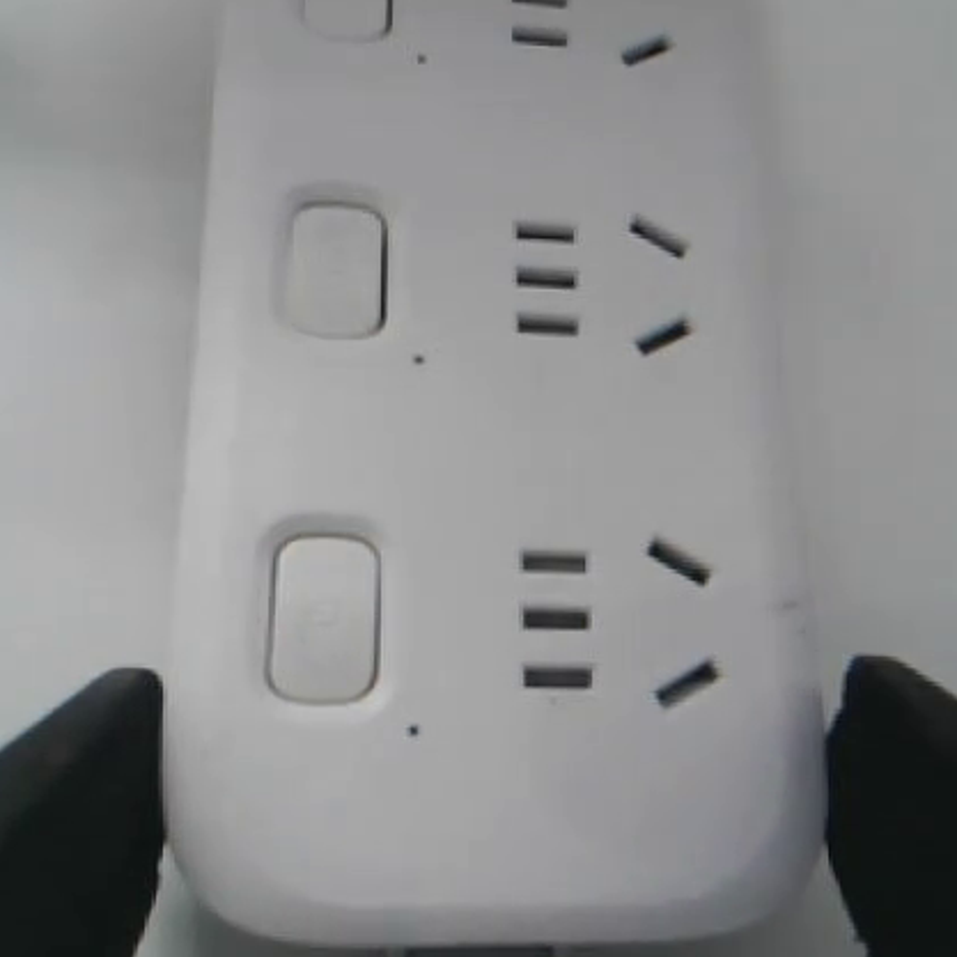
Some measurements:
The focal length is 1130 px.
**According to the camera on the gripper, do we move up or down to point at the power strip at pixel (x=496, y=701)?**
up

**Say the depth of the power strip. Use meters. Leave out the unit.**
0.117

